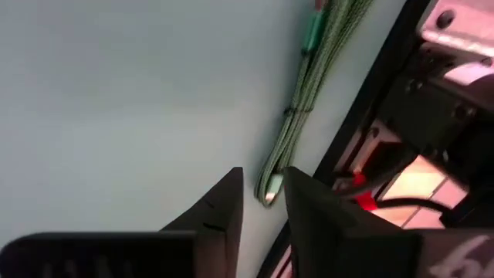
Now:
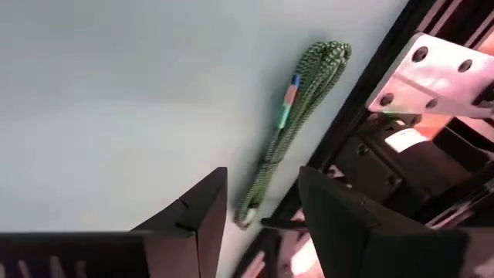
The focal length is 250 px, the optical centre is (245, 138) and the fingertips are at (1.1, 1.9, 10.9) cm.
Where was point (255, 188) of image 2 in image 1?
[280, 147]
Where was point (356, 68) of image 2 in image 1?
out of view
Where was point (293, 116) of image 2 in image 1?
[325, 32]
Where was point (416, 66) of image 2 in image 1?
out of view
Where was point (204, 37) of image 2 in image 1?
out of view
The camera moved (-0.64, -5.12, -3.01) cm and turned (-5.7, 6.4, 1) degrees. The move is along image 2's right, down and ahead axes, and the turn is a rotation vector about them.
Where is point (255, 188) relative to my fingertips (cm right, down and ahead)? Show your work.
Match in image 1: (280, 147)
Lens distortion: small
Without the rotation = (280, 147) rotated by (5.7, -6.4, -1) degrees = (252, 122)
Shift in y = 122 − 188 = -66 px
Pixels from centre = 122 − 138 = -16 px
Depth = (focal length × move down − pixels from centre × move ahead) / shift = (250 × (-5.12) − (-16) × (-3.01)) / (-66) = (-1280 − 48.16) / (-66) = -1328.16 / (-66) = 20.1 cm
Right of the camera = (x − centre x) × depth / focal length = (255 − 245) × 20.1 / 250 = 0.8 cm
Down from the camera = (y − centre y) × depth / focal length = (188 − 138) × 20.1 / 250 = 4.0 cm
From the fingertips = (right, down, depth) − fingertips = (0.8, 4.0, 20.1) − (1.1, 1.9, 10.9) = (-0.3, 2.1, 9.2) cm
If I closed now, would that point be between the fingertips? no
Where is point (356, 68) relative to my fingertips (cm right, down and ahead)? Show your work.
Match in image 1: out of view, so can't triangulate
Estimated depth ≈ 16.1 cm
Right of the camera = (x − centre x) × depth / focal length = (356 − 245) × 16.1 / 250 = 7.1 cm
Down from the camera = (y − centre y) × depth / focal length = (68 − 138) × 16.1 / 250 = -4.5 cm
From the fingertips = (right, down, depth) − fingertips = (7.1, -4.5, 16.1) − (1.1, 1.9, 10.9) = (6.0, -6.4, 5.2) cm
If I closed now, would that point be between the fingertips? no
